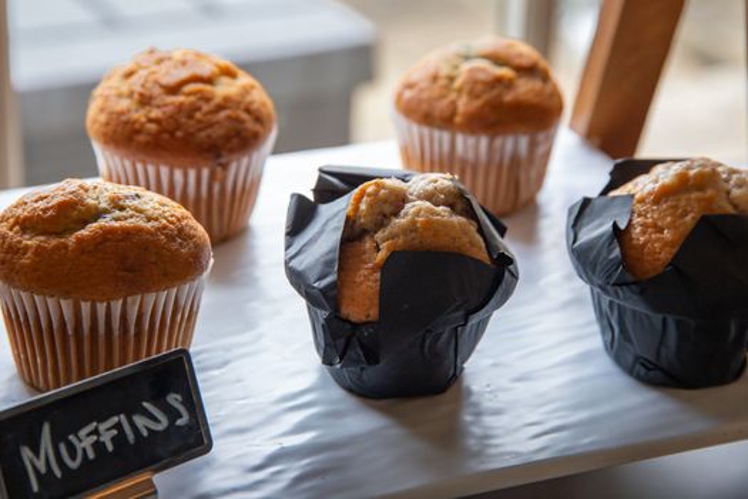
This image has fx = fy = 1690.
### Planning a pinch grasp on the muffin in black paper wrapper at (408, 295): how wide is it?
Around 84 mm, I'd say.

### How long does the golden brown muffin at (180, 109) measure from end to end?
I'd say 79 mm.

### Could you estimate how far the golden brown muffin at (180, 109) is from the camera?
I'd say 712 mm.

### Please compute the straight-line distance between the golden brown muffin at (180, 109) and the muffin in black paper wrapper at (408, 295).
I'd say 159 mm.

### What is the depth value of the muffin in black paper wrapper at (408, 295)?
About 610 mm.

